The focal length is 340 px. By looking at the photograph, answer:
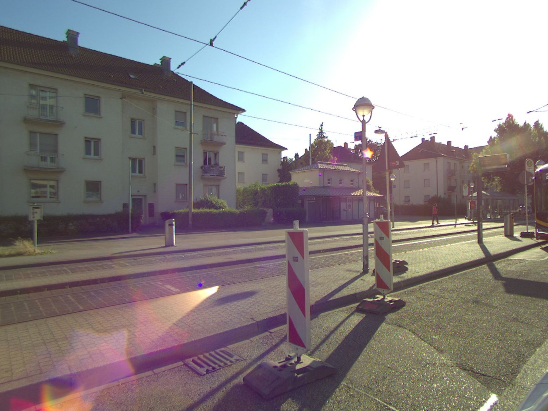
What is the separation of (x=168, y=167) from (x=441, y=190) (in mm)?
50112

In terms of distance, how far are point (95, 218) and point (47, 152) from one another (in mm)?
6093

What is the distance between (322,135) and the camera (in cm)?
7080

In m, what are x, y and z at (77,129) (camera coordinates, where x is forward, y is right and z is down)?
(23.42, -13.31, -4.92)

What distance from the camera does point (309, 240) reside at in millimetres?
15736

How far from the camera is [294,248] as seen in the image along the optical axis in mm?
11744

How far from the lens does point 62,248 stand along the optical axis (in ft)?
46.1

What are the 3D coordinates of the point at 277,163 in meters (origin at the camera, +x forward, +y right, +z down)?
(51.84, 0.63, -6.24)

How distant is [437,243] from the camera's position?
13.7 meters

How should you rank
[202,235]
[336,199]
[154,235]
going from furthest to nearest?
[336,199] → [154,235] → [202,235]

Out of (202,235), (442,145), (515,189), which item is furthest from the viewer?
(442,145)

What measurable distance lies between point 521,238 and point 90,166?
25.4 metres

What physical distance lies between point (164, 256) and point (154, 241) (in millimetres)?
5062

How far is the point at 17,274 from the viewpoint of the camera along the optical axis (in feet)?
28.6

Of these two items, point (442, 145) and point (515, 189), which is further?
point (442, 145)

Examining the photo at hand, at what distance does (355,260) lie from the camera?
9.68m

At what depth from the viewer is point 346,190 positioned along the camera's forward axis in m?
35.5

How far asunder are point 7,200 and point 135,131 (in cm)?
930

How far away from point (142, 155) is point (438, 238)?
71.1 ft

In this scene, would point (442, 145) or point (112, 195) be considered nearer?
point (112, 195)

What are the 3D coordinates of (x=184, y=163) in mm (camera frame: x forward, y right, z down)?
(28381, -7442, -3377)

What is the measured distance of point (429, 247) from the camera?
12481 millimetres

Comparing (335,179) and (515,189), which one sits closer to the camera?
(335,179)
